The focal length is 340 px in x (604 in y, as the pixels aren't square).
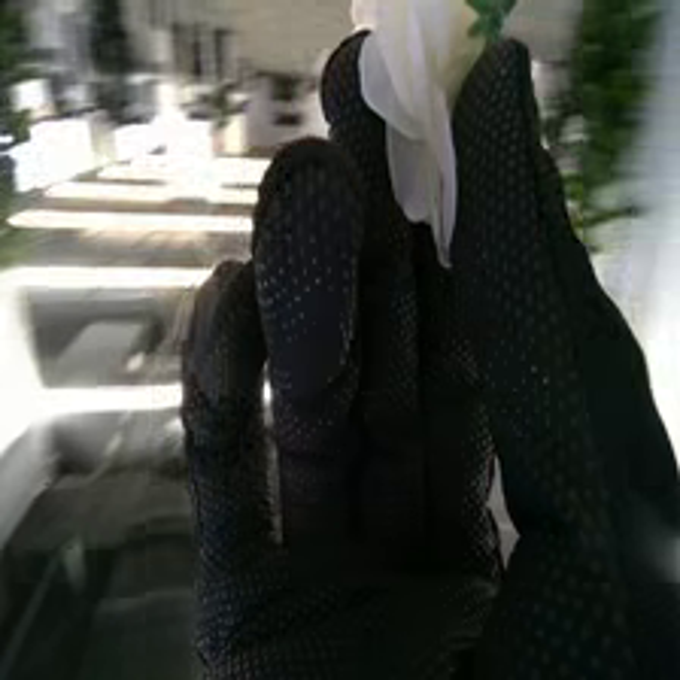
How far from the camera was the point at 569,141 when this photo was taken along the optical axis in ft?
7.962

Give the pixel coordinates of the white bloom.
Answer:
(414,107)
